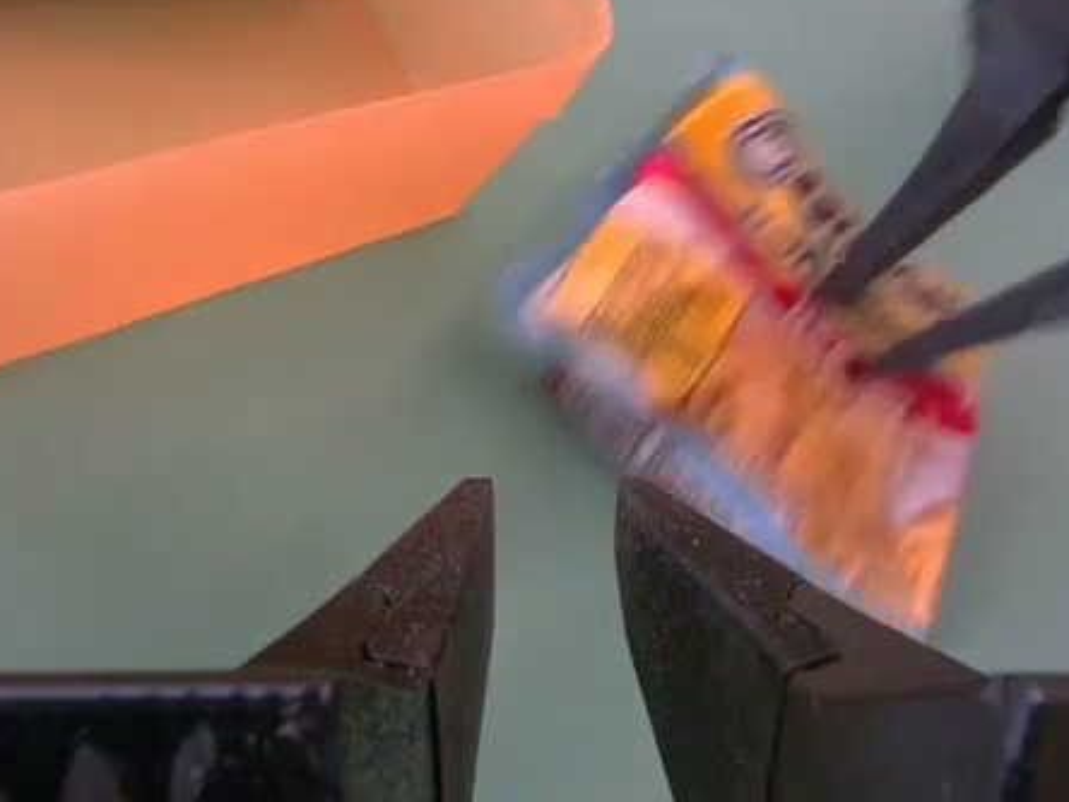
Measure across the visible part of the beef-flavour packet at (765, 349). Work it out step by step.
Physical size ≈ 14.1 cm
Opposite edges: (602, 184), (950, 537)
Apparent size = √((950 - 602)² + (537 - 184)²) = 496 px
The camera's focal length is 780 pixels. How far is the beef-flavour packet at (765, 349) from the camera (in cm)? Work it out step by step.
Depth = focal length × physical size / apparent size = 780 × 14.1 / 496 = 22.2 cm
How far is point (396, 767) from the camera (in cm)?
4.7
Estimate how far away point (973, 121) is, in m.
0.19
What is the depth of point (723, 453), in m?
0.20
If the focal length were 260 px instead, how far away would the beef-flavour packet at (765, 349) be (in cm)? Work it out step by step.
Depth = focal length × physical size / apparent size = 260 × 14.1 / 496 = 7.4 cm
